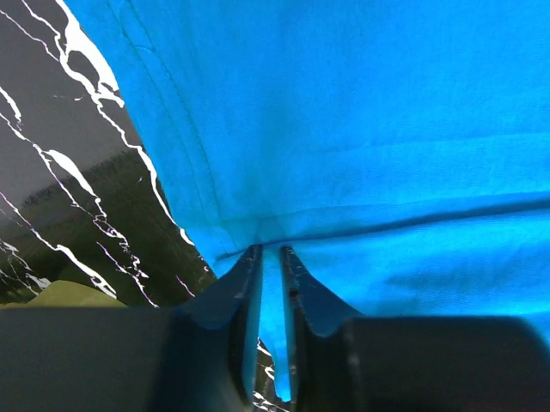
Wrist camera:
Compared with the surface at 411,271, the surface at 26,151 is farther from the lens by 0.02 m.
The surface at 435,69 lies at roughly 0.09 m from the camera.
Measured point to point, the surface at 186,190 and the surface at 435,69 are 0.10 m apart.
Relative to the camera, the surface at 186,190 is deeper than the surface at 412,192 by 0.02 m.
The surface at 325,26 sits 0.09 m from the camera.
